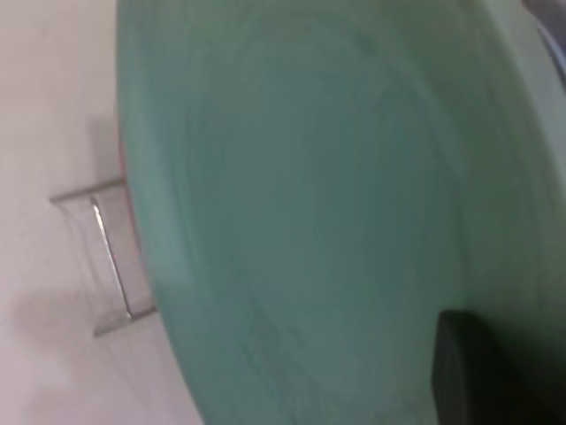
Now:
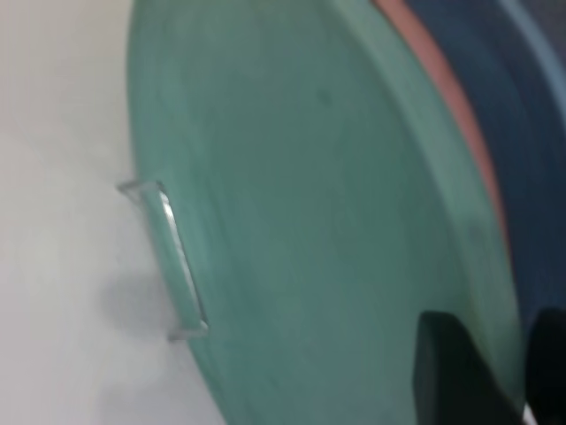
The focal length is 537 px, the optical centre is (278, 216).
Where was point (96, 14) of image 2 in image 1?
[39, 46]
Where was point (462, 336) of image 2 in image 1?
on the gripper
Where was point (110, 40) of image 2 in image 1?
[51, 70]
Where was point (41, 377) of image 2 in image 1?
out of view
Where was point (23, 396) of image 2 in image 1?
out of view
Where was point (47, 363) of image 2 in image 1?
out of view
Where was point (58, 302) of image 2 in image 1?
out of view
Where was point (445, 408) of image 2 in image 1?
on the gripper
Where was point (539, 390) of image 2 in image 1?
on the gripper
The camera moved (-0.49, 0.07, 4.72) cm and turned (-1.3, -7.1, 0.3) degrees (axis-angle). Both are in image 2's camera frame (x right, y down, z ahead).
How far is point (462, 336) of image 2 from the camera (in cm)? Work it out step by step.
In image 1: it moves with the camera, so can't triangulate
Depth by eye ≈ 11.0 cm
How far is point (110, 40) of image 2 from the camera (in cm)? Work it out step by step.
In image 1: (51, 70)
Lens distortion: small
Corrected for the turn = (51, 70) rotated by (1.3, 7.1, -0.3) degrees = (124, 64)
Disparity in y = 64 − 40 = 24 px
Pixels from centre = 64 − 216 = -152 px
Depth = (focal length × move down − pixels from centre × move ahead) / disparity = (537 × 0.07 − (-152) × 4.72) / 24 = (37.59 − (-717.44)) / 24 = 755.03 / 24 = 31.5 cm
